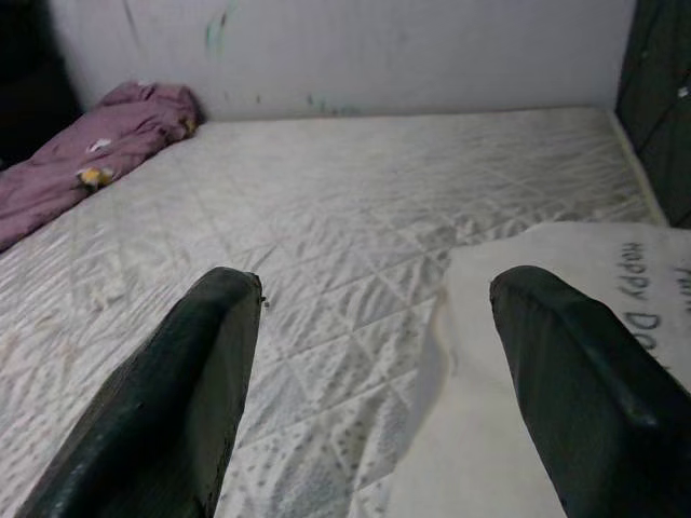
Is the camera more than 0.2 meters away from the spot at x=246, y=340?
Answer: No.
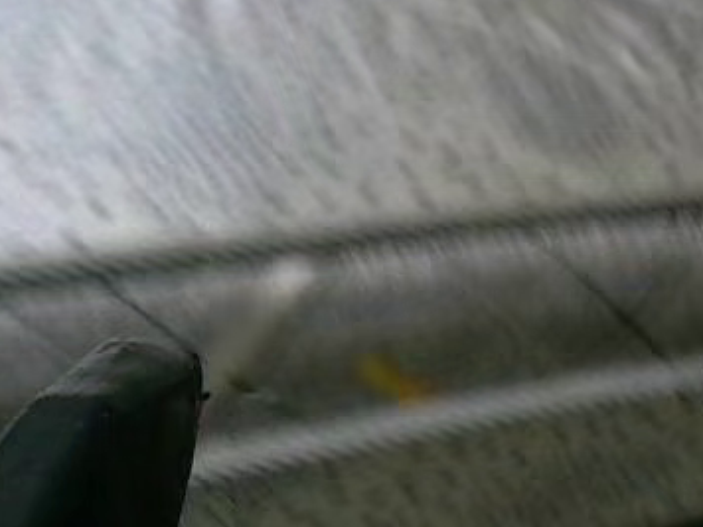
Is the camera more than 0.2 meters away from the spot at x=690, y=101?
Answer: Yes.
